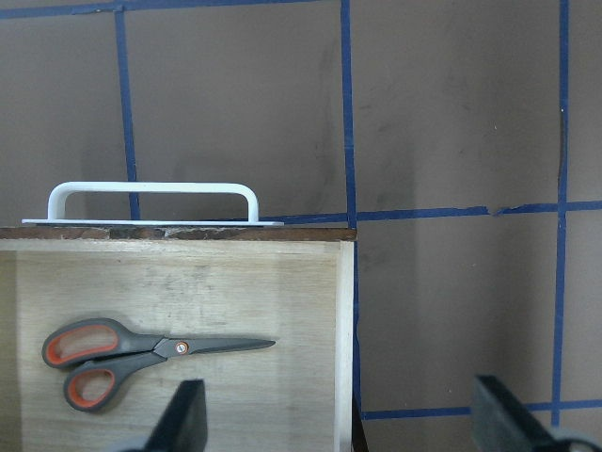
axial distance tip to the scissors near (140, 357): 21.2cm
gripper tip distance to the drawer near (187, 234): 19.2cm
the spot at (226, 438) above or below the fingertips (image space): below
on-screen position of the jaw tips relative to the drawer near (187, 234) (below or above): below
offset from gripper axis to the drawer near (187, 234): left 9.6cm, up 3.8cm
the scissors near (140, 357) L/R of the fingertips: left
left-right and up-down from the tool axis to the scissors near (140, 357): left 15.3cm, down 7.5cm
